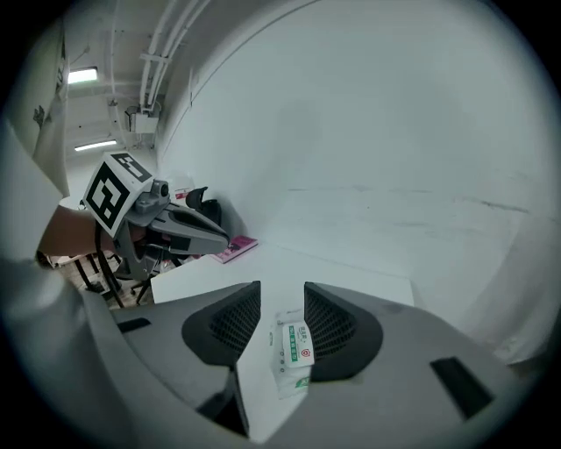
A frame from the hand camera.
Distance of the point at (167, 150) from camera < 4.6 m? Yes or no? yes
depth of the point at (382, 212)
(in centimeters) 39 cm
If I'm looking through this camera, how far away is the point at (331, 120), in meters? 0.41 m
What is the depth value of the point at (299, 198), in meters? 0.58 m
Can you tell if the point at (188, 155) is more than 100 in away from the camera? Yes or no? no
